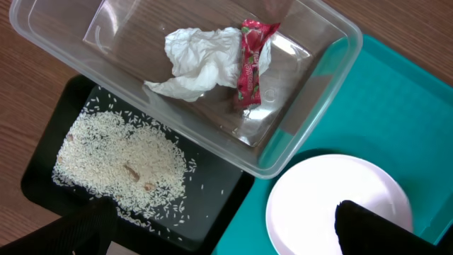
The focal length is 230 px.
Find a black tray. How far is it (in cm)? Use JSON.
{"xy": [200, 232], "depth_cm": 35.4}
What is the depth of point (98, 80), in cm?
23.5
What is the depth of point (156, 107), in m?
0.26
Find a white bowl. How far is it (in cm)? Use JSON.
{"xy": [333, 178], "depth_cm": 34.2}
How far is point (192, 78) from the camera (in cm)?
27.3
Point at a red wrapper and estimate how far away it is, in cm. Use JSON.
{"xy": [258, 31], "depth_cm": 29.9}
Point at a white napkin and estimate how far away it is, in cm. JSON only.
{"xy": [203, 52], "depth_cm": 28.0}
